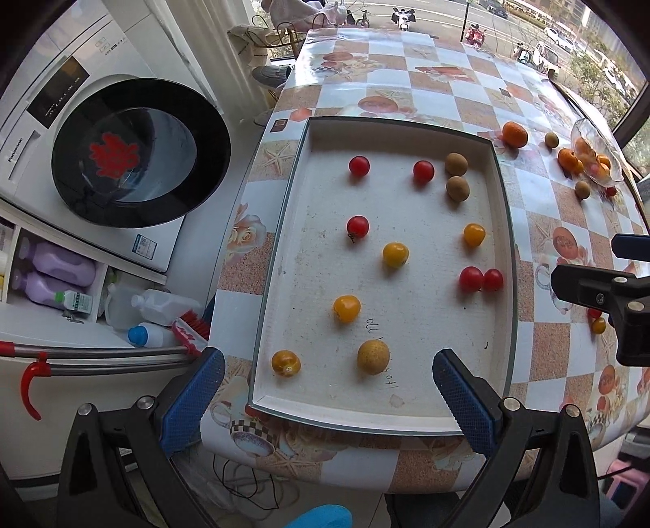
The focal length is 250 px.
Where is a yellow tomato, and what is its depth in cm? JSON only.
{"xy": [346, 307], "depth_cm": 19.6}
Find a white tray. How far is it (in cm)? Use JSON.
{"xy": [414, 307], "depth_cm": 20.5}
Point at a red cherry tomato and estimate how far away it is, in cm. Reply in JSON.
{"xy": [470, 279], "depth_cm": 18.8}
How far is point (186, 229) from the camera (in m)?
0.908
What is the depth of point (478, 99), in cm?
26.0
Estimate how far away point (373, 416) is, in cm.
18.7
